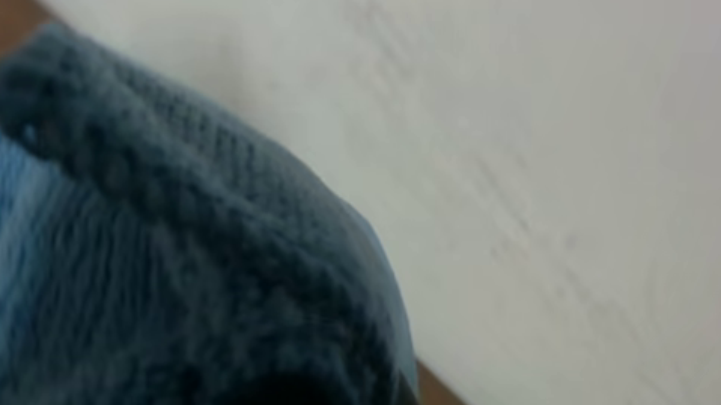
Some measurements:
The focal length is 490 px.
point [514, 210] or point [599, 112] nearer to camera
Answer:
Point [599, 112].
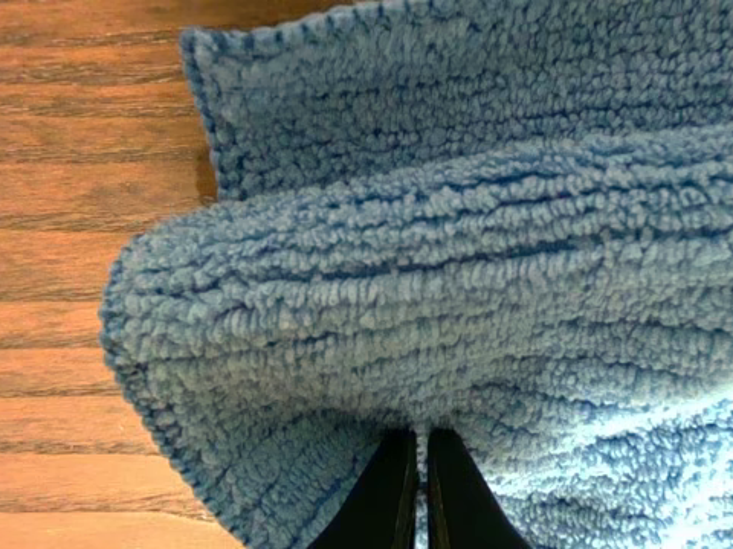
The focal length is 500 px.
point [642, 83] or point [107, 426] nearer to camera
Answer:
Point [642, 83].
